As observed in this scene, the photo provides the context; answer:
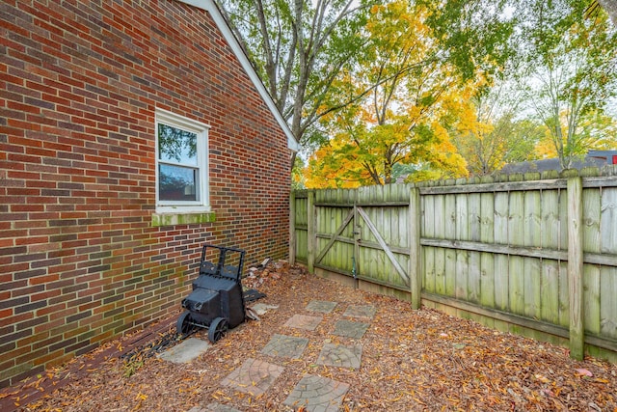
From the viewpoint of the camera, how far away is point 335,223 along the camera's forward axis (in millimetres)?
5418

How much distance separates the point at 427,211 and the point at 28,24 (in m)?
4.91

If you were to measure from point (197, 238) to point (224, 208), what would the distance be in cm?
81

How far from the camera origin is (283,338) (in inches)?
122

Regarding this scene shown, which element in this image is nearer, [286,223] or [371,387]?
[371,387]

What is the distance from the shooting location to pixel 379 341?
2980 mm

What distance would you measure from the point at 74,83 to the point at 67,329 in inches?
101

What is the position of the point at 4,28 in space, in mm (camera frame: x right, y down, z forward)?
(-2679, -1562, 2279)

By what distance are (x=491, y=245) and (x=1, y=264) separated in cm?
494

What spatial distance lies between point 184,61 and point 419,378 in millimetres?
5015

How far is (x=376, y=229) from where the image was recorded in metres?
4.57

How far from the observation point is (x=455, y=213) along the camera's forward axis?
3.48m

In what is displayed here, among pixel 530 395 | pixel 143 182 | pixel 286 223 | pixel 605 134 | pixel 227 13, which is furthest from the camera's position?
pixel 605 134

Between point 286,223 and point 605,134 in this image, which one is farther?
point 605,134

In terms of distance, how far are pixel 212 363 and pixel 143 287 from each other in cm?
150

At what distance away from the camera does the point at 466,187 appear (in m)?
3.33

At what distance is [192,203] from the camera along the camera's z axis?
4.23 m

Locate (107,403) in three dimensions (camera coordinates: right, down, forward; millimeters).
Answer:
(-1585, 1559, 2041)

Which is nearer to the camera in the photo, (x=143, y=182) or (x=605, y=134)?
(x=143, y=182)

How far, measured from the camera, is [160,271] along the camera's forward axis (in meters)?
3.58

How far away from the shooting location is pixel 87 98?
285cm

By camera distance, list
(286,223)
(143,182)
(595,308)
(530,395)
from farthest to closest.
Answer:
(286,223) → (143,182) → (595,308) → (530,395)

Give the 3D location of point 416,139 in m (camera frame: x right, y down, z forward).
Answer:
(3.83, -2.35, 9.15)
